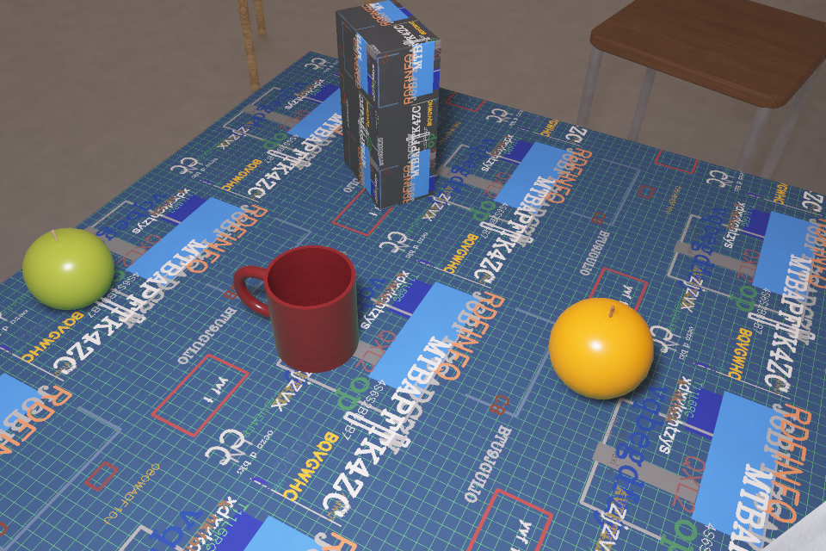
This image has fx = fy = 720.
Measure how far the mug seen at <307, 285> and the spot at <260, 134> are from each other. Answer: 0.29 meters
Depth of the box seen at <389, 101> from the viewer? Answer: 0.64 meters
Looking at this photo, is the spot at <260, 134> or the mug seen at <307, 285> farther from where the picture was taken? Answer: The spot at <260, 134>
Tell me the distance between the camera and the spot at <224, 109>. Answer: 2.19 meters
